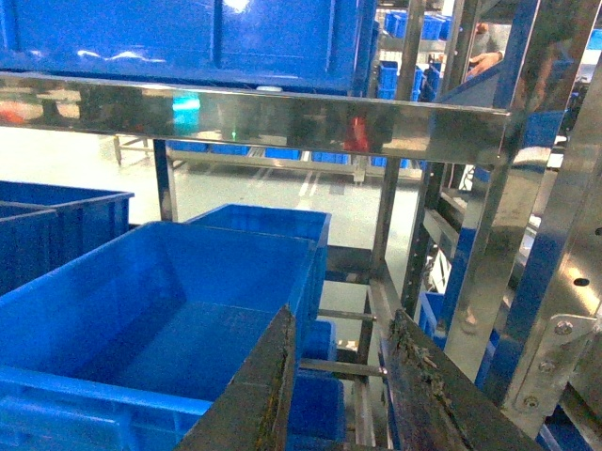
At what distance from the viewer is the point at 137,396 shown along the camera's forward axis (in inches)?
11.10

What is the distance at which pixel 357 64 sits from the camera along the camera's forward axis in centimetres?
32.3

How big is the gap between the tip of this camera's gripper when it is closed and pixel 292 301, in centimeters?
37.9

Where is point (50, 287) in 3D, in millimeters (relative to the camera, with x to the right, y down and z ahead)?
(-318, 66, 468)

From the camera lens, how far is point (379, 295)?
0.980 meters

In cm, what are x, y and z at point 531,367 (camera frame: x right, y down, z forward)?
(22.4, 13.2, 37.2)

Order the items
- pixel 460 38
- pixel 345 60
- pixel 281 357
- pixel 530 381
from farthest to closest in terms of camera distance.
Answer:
1. pixel 460 38
2. pixel 530 381
3. pixel 345 60
4. pixel 281 357

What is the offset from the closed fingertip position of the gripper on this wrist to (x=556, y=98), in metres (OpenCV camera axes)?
(0.161, -0.116, 0.152)

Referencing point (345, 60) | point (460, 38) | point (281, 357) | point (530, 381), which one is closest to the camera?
point (281, 357)

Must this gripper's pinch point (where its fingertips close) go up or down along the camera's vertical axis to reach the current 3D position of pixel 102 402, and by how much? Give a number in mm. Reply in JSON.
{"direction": "down", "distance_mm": 106}

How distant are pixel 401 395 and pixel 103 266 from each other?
583 mm

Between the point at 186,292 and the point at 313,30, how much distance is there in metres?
0.574

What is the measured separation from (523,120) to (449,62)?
0.675 metres

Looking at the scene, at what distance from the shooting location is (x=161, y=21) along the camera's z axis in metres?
0.322

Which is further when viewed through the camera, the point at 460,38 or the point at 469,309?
the point at 460,38

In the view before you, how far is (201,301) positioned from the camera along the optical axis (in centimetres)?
74.5

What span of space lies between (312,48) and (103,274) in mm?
460

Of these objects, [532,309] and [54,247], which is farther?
[54,247]

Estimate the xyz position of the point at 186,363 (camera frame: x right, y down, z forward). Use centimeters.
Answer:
(-18.4, 19.8, 58.0)

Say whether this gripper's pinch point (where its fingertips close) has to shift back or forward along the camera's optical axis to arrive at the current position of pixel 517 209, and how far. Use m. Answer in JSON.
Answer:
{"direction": "forward", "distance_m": 0.184}

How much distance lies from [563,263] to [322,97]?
0.250 m

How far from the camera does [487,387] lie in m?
0.423

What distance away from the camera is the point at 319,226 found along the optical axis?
3.686 feet

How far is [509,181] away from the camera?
0.913 feet

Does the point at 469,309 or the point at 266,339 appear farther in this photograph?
the point at 469,309

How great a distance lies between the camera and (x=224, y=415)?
65mm

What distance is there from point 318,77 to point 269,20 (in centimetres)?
6.1
